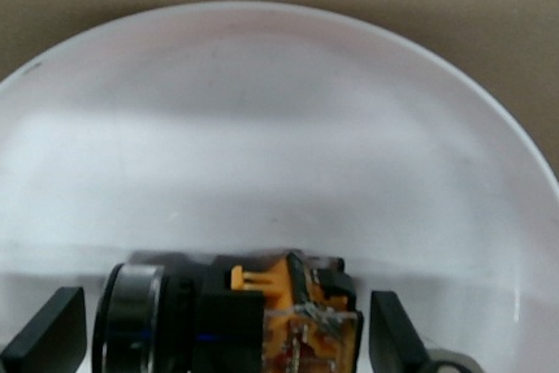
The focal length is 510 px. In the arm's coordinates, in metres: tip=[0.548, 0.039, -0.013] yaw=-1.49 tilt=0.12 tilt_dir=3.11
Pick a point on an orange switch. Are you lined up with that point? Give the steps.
Orange switch: at (295, 355)
Spot straight below the gripper: (232, 304)
Error right in the image ≈ 0.019 m
Error up in the image ≈ 0.009 m (measured in the arm's xy plane; from this camera angle, the point appears below the landing spot)
Image right, in the arm's axes = (cos(yaw), sin(yaw)) = (cos(-1.49), sin(-1.49)) = (0.081, -0.997)
Image up, in the arm's axes = (-sin(yaw), cos(yaw)) = (0.997, 0.081)
Move = error right × image right + error up × image up = 0.019 × (0.081, -0.997) + 0.009 × (0.997, 0.081) = (0.011, -0.018) m
Target = tip + move = (0.548, 0.039) + (0.011, -0.018) = (0.559, 0.021) m
Distance to move = √(0.011² + (-0.018)²) = 0.021 m
Lined up (within 0.02 m)? 0.021 ≥ 0.02, so no
